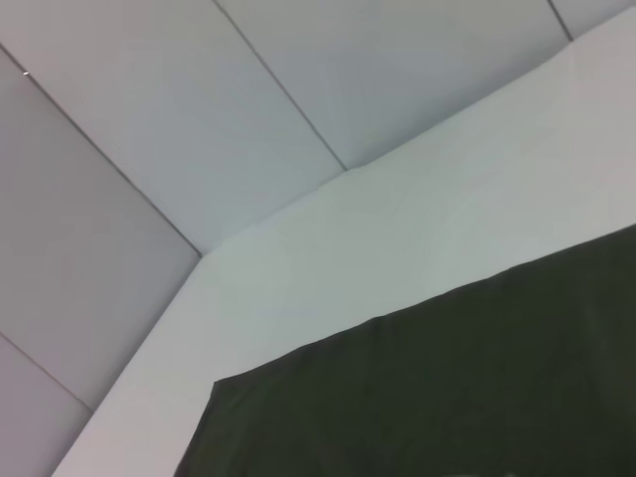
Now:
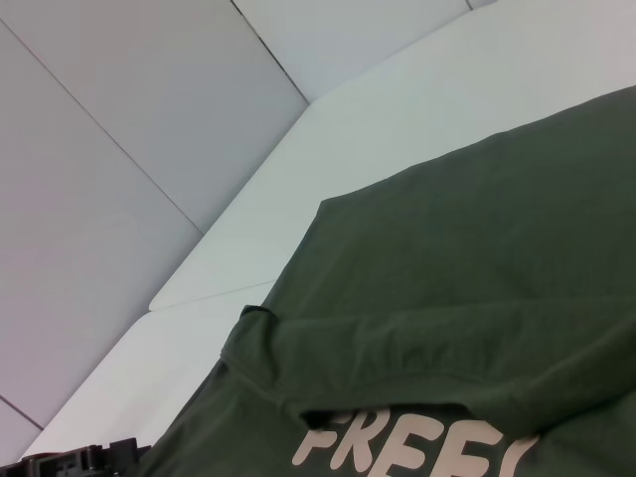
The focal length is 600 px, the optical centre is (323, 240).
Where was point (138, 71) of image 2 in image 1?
[16, 247]
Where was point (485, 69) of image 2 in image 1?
[362, 239]
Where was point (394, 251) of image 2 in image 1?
[285, 456]
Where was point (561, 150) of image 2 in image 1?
[432, 347]
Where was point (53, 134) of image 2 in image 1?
out of view
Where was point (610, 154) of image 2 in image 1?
[474, 358]
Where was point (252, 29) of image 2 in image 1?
[140, 190]
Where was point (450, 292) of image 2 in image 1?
out of view
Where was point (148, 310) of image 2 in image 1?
out of view
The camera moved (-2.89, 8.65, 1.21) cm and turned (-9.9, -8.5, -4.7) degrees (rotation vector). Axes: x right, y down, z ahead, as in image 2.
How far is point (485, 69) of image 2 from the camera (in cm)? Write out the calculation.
In image 1: (362, 239)
Lens distortion: small
Without the rotation = (362, 239) rotated by (9.9, 8.5, 4.7) degrees = (459, 140)
Disparity in y = 140 - 69 = 71 px
Pixels from centre = 140 - 240 = -100 px
Depth = (focal length * move down - pixels from centre * move ahead) / disparity = (600 * 8.65 - (-100) * 1.21) / 71 = (5190 - (-121)) / 71 = 5311 / 71 = 74.8 cm
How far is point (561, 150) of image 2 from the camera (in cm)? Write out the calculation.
In image 1: (432, 347)
Lens distortion: small
Without the rotation = (432, 347) rotated by (9.9, 8.5, 4.7) degrees = (519, 257)
Disparity in y = 257 - 150 = 107 px
Pixels from centre = 257 - 240 = 17 px
Depth = (focal length * move down - pixels from centre * move ahead) / disparity = (600 * 8.65 - 17 * 1.21) / 107 = (5190 - 20.57) / 107 = 5169.43 / 107 = 48.3 cm
